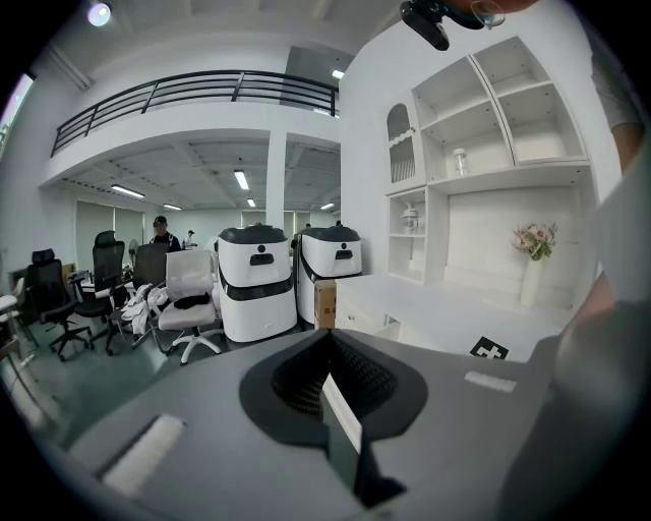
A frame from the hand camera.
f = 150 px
(1) Quick one: pixel (363, 223) or pixel (337, 228), which is farther out from the camera? Format: JSON
Solution: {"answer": "pixel (363, 223)"}
(2) How far back from pixel (233, 342) is pixel (371, 245) along the optical axis in metres? Format: JSON
Solution: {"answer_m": 0.44}
(3) Compute the depth of pixel (302, 266) in camera coordinates. (Unit: metres) Format: JSON
Solution: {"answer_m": 1.30}
